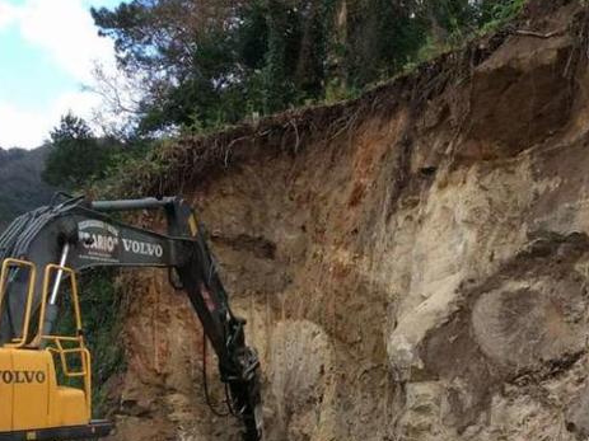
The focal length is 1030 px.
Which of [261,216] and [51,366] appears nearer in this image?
[51,366]

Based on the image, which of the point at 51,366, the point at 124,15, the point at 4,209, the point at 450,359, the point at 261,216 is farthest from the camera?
the point at 4,209

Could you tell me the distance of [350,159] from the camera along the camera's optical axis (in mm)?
14495

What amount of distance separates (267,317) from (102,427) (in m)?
6.74

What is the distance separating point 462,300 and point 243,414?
14.4 ft

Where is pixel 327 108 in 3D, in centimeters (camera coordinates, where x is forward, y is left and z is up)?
(1520, -49, 165)

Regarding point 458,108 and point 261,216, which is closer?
point 458,108

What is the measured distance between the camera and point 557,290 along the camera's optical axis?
9518 millimetres

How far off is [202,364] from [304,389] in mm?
2098

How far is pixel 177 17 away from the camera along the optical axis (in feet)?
85.0

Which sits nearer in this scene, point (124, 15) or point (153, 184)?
point (153, 184)

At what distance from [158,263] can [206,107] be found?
1289 centimetres

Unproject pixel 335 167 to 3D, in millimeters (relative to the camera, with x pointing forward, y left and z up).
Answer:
(14888, -590, 771)

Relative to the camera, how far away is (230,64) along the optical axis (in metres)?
24.3

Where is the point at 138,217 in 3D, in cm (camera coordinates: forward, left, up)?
(1751, 262, 4)

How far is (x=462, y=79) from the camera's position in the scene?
11693 mm

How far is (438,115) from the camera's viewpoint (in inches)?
482

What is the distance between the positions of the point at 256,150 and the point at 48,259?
7.63 meters

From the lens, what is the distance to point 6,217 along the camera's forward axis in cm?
3605

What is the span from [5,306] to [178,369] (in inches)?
312

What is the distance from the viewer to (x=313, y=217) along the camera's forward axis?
50.0 ft

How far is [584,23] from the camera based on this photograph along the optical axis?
32.9ft

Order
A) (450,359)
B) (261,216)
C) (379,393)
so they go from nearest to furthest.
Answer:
1. (450,359)
2. (379,393)
3. (261,216)
